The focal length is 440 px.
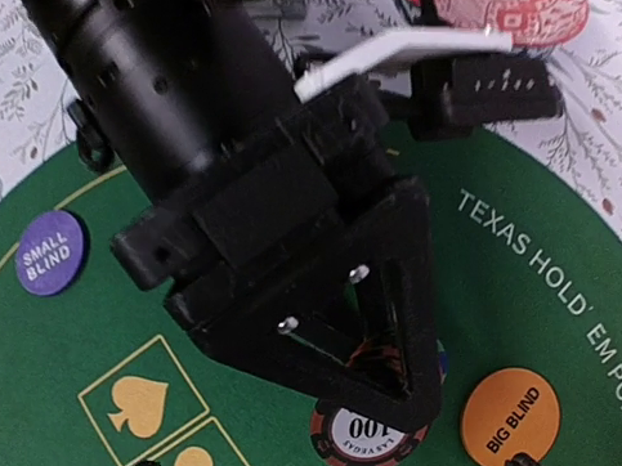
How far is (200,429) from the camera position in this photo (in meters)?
0.178

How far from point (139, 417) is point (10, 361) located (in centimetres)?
8.4

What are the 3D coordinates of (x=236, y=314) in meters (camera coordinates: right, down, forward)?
(-0.017, 0.018, 0.096)

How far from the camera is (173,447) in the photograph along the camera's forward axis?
0.176m

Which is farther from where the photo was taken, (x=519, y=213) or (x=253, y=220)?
(x=519, y=213)

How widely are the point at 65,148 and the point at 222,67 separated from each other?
175 millimetres

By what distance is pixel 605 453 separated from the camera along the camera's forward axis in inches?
6.34

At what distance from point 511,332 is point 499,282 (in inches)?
0.96

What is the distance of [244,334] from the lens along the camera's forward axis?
0.324ft

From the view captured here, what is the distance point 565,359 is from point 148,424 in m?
0.198

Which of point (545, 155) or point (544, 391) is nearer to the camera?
point (544, 391)

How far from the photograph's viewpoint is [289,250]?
0.098 meters

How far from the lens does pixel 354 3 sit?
255mm

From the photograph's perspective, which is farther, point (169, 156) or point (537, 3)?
point (537, 3)

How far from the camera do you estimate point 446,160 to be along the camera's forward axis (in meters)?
0.213

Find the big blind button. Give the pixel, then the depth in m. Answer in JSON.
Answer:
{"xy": [509, 417], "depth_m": 0.169}

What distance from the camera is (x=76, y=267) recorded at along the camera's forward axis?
0.661 ft

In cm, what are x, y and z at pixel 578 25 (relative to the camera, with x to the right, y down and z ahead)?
(13.5, -10.9, 18.0)
